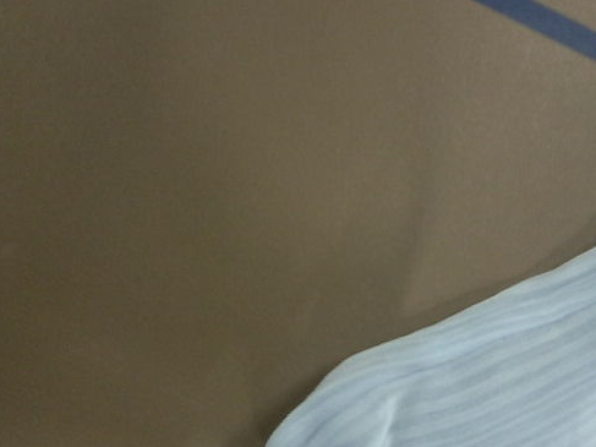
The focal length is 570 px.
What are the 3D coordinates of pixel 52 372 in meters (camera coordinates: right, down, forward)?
(-0.070, 0.042, 0.166)

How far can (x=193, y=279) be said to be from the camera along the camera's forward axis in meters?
0.168

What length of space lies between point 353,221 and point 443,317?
4.2 centimetres

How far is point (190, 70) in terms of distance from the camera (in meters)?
0.169

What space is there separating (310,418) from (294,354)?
0.74 inches

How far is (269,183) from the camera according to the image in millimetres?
170

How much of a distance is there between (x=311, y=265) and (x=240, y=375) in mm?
38

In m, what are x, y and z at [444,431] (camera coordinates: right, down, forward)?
(0.046, 0.065, 0.177)

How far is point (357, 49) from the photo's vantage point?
0.575 ft

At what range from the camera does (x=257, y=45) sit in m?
0.172

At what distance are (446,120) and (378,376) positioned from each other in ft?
0.269

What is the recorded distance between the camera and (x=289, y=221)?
0.170m

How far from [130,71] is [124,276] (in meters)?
0.059

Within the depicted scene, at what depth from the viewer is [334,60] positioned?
0.174 m

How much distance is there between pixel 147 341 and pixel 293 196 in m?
0.060

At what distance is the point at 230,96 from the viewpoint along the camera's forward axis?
0.170m

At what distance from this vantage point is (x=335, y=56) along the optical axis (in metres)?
0.174

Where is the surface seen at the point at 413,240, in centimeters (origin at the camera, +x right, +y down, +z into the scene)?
(3.5, 0.5, 17.4)
